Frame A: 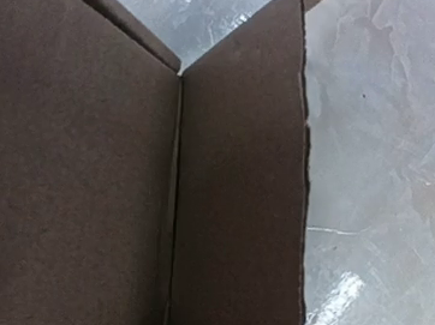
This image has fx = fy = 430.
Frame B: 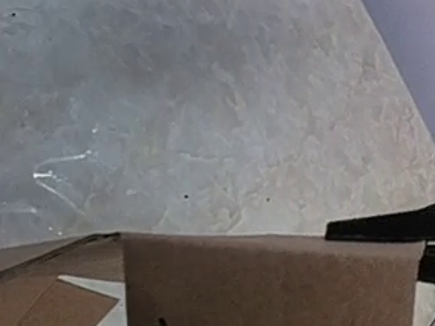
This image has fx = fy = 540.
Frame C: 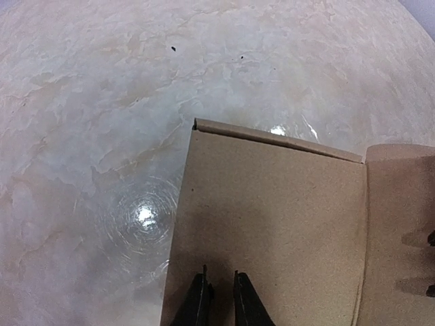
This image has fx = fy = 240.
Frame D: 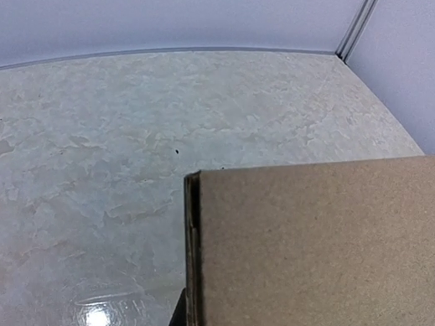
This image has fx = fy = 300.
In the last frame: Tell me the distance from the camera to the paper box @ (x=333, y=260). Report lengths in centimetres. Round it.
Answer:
5
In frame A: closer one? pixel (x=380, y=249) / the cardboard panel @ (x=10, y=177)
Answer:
cardboard panel @ (x=10, y=177)
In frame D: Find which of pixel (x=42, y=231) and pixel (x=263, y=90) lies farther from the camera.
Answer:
pixel (x=263, y=90)
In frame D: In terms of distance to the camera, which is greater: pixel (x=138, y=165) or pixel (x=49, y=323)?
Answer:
pixel (x=138, y=165)
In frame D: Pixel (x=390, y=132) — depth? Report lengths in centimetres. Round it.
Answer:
57
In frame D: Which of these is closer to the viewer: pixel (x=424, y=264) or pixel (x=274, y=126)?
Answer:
pixel (x=424, y=264)
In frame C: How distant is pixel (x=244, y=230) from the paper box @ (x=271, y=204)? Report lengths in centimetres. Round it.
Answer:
2
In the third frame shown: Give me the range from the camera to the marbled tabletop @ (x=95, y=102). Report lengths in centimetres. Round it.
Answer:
18
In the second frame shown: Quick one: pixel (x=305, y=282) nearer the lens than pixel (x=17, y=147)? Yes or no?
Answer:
yes
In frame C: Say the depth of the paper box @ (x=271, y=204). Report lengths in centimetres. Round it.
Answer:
11
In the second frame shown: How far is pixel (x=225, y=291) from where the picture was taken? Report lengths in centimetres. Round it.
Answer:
10
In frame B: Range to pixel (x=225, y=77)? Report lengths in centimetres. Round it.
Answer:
47
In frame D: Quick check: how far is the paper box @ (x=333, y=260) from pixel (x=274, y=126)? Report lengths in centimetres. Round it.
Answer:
43
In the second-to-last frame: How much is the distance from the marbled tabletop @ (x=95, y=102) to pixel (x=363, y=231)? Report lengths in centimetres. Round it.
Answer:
21
